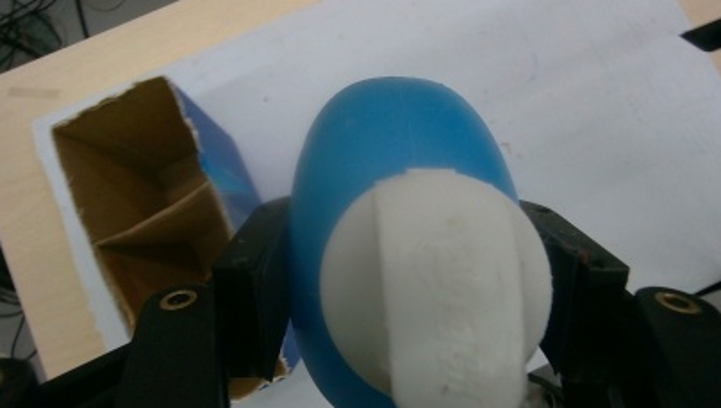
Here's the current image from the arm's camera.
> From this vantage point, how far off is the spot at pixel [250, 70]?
46.8 centimetres
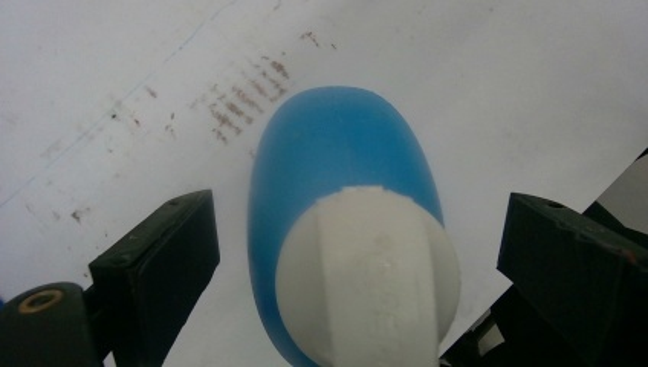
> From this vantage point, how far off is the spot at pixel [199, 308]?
23.6 centimetres
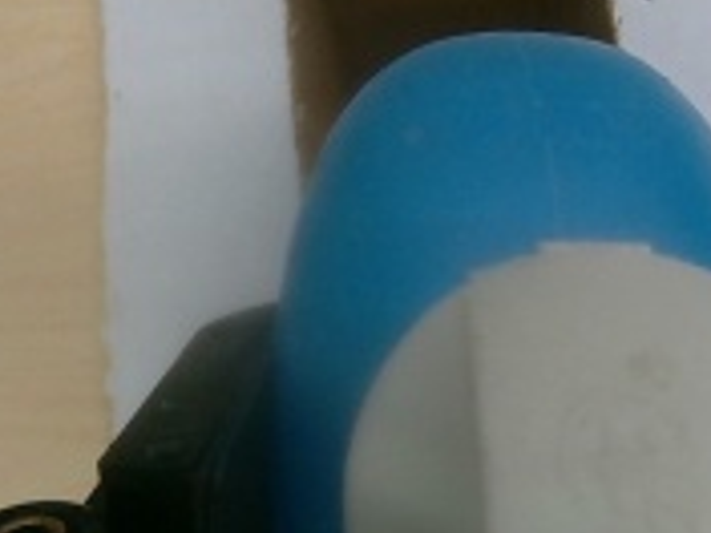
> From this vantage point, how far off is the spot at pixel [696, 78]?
41.5 centimetres
